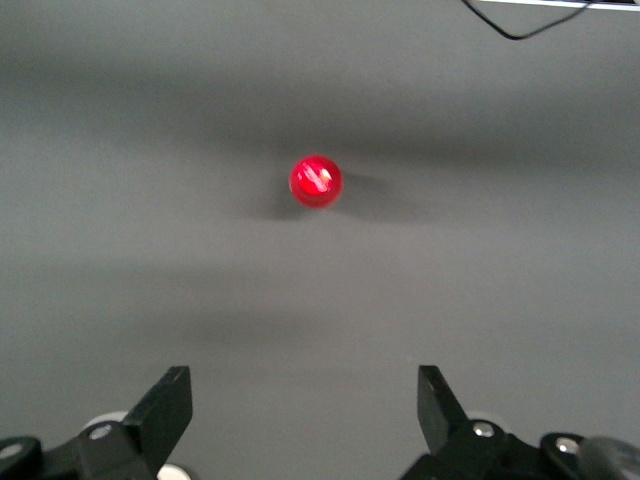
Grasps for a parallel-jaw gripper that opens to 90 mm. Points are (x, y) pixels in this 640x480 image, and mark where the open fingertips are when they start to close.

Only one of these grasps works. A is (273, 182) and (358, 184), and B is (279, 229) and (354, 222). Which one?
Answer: A

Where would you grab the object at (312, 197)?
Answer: [[280, 179], [352, 186]]

